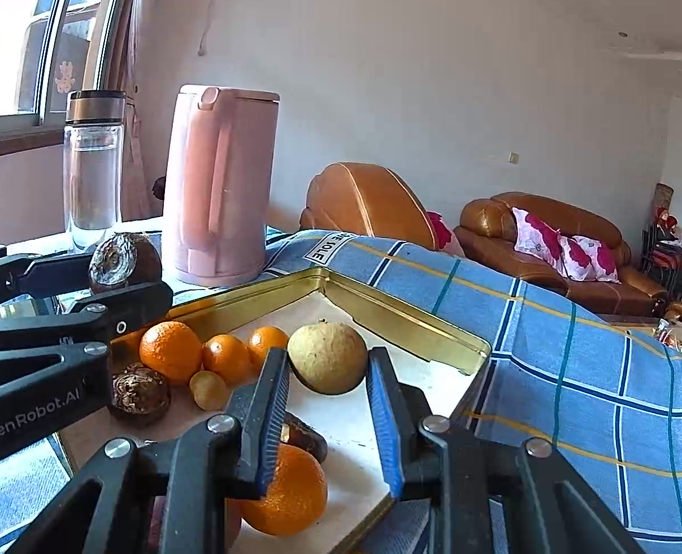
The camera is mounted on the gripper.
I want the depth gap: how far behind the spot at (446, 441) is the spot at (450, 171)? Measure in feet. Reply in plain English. From the viewpoint, the spot at (450, 171) is farther than the spot at (446, 441) by approximately 8.0 ft.
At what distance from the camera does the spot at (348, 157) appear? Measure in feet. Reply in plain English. The camera sees the spot at (348, 157) at a depth of 7.8 ft.
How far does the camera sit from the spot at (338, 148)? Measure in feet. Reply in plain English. The depth of the spot at (338, 148) is 7.7 ft.
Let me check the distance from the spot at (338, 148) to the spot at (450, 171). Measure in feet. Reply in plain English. distance from the spot at (338, 148) to the spot at (450, 171) is roughly 2.9 ft
